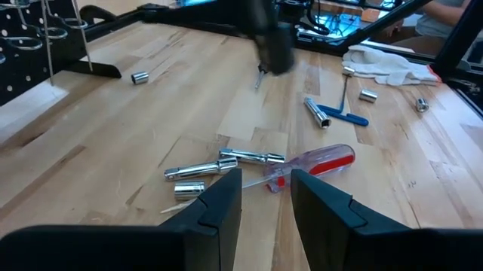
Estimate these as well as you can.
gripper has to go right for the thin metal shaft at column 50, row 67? no
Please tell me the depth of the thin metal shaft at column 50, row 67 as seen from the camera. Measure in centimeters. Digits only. 31.0
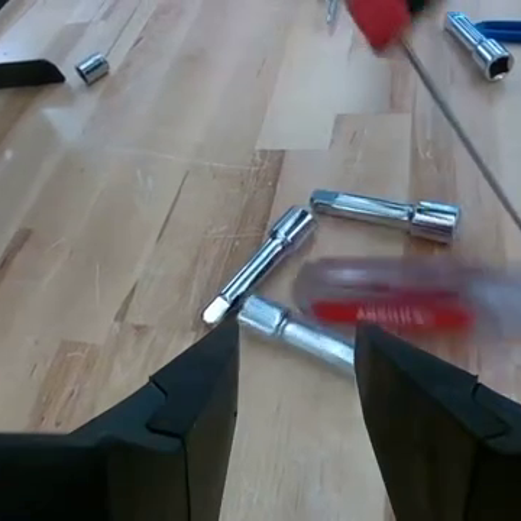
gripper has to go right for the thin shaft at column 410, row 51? yes
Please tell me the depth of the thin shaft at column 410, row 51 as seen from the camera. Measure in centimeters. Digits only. 29.8
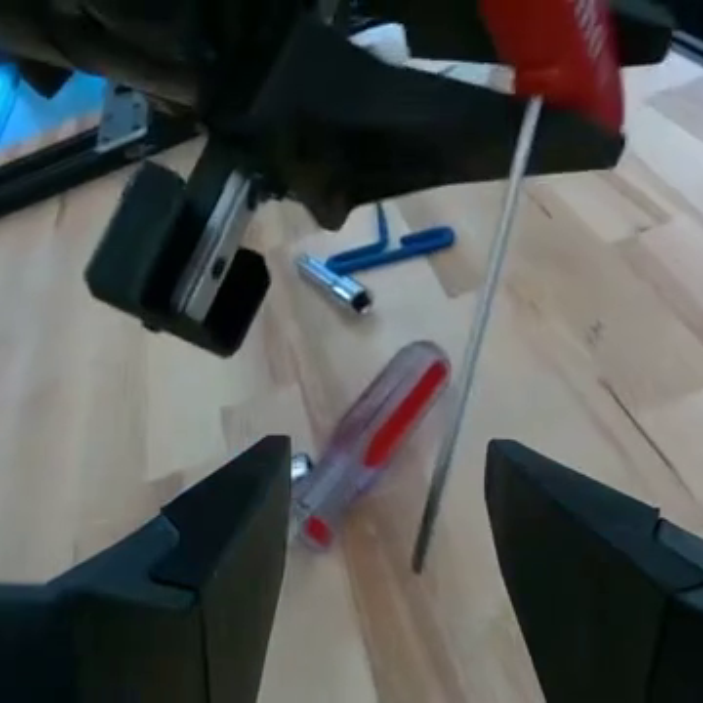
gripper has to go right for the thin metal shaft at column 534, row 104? yes
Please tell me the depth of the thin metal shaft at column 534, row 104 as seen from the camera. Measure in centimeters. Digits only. 13.4
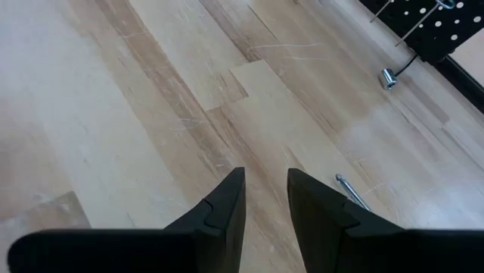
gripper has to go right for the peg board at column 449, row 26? yes
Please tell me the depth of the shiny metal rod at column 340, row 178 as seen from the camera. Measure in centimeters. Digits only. 19.3
